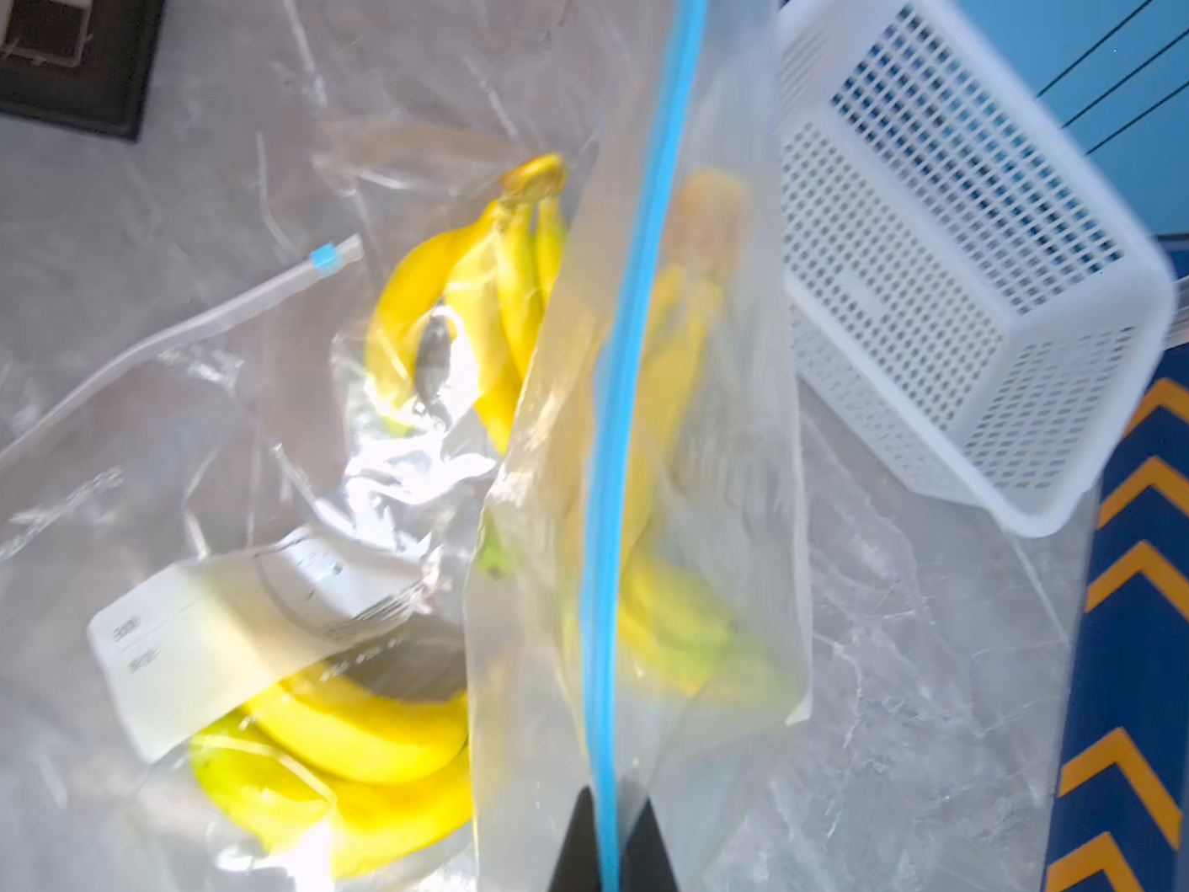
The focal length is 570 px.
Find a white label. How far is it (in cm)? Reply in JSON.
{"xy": [225, 622], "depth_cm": 26.5}
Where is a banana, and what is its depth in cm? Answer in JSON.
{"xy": [281, 802], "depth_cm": 25.5}
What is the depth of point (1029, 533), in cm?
36.9
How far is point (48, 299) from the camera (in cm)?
33.8
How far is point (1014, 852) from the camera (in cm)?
45.5
